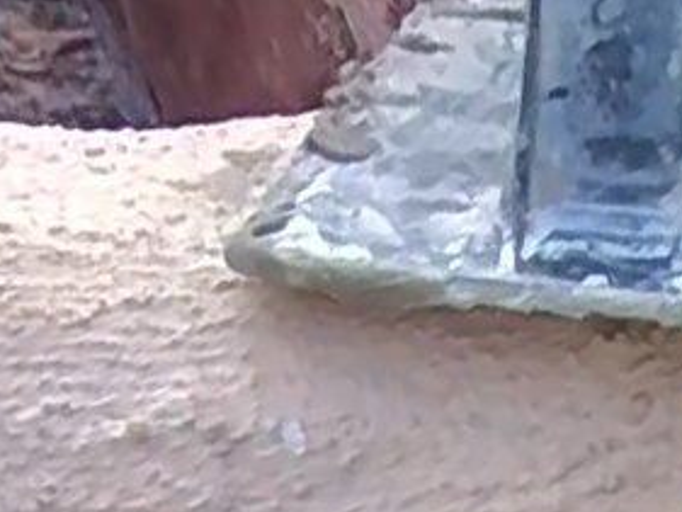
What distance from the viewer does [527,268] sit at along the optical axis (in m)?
0.251

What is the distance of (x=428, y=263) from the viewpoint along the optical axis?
254 mm

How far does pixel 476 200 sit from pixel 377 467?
4.7 cm

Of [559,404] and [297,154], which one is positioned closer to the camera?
[559,404]

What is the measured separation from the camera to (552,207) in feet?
0.878

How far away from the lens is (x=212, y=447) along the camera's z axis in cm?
25.5

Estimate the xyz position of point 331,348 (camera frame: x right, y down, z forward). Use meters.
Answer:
(-0.002, 0.015, 0.262)

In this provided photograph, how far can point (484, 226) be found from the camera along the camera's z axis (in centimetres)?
26.3

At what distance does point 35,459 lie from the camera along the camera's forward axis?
25.0cm

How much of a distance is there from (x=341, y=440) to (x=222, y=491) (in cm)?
2.0

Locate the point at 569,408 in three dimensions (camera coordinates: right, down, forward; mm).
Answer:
(36, 24, 264)

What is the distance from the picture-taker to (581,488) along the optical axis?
264 mm

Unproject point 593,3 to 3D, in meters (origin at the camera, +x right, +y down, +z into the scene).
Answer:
(0.041, -0.041, 0.264)

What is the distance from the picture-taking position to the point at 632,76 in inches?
10.46

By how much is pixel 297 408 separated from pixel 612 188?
0.063 m

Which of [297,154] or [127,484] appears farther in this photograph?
[297,154]

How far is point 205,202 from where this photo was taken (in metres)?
0.286

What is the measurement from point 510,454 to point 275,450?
37mm

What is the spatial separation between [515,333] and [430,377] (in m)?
0.016

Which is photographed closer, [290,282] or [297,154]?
[290,282]

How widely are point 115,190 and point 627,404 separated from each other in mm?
94
